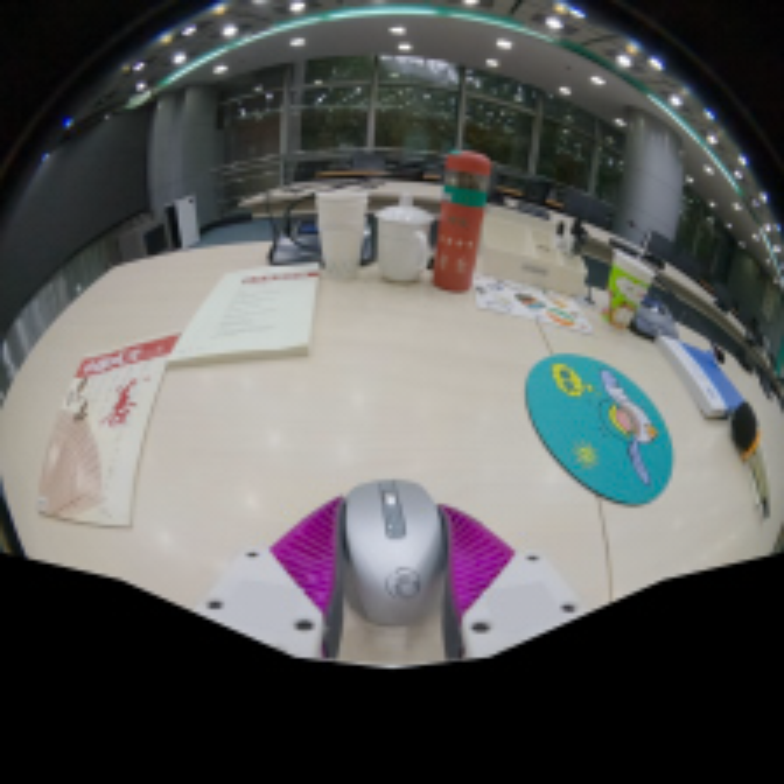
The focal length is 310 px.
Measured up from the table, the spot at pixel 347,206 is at 12.3 cm.
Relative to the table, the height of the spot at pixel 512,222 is 9.9 cm.
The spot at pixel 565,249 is 7.9 cm above the table.
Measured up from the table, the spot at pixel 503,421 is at 0.0 cm.
